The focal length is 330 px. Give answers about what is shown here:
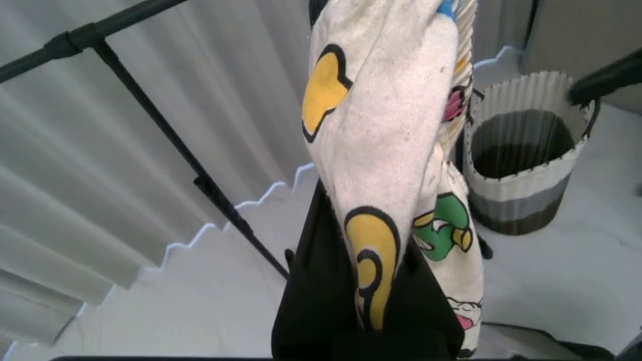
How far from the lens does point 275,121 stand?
148.6 centimetres

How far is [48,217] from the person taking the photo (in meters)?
1.225

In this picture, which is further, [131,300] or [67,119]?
[131,300]

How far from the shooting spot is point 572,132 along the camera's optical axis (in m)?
1.049

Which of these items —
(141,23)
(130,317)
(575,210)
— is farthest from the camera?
(130,317)

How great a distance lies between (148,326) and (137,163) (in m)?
0.721

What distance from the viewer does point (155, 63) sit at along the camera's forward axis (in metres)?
1.122

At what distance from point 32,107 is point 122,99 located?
0.254 metres

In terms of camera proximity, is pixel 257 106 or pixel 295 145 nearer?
pixel 257 106

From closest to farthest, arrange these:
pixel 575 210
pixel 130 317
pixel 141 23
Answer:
pixel 141 23 → pixel 575 210 → pixel 130 317

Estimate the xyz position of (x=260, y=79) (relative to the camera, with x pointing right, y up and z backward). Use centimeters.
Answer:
(-24.1, 42.0, -132.8)

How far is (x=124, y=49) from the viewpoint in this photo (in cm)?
105.2

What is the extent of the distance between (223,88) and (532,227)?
126.1 centimetres

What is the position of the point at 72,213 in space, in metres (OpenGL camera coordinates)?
(-0.962, -0.119, -1.253)

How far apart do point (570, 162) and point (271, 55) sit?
1067 mm

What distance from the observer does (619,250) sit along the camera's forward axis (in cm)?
111.2

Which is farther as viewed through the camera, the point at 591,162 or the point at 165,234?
the point at 165,234

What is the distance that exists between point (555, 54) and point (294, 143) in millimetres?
1371

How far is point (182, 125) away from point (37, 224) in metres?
0.648

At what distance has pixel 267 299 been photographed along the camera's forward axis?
135.2 cm

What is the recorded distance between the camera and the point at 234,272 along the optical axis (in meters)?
1.481

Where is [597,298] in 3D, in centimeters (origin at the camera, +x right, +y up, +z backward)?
(90.8, -37.9, -105.1)

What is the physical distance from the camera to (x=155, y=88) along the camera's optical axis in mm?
1172
